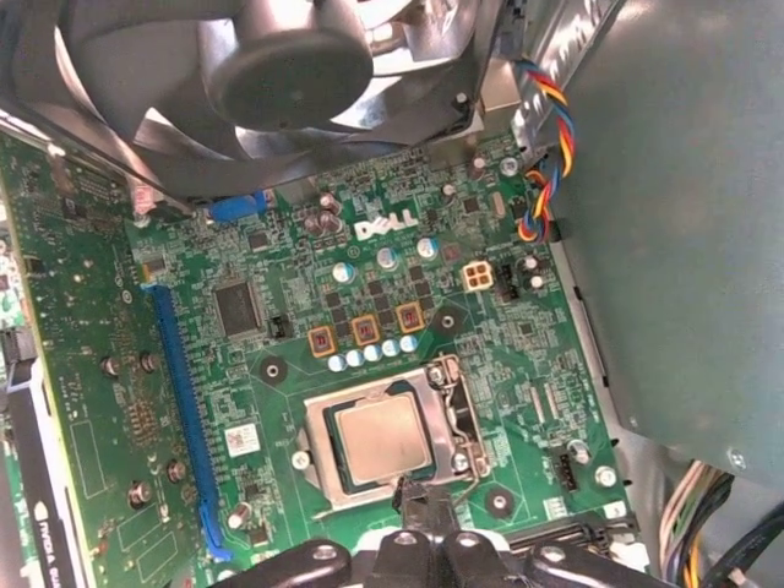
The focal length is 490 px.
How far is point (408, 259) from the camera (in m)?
0.206
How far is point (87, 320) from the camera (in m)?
0.154
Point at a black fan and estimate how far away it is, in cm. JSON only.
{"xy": [283, 74], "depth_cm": 10.1}
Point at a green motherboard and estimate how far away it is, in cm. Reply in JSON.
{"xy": [295, 355], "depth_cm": 20.4}
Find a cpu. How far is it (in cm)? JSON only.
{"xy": [382, 439], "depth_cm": 19.4}
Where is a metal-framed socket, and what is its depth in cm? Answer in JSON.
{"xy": [456, 410], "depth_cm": 19.6}
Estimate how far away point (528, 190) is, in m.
0.206
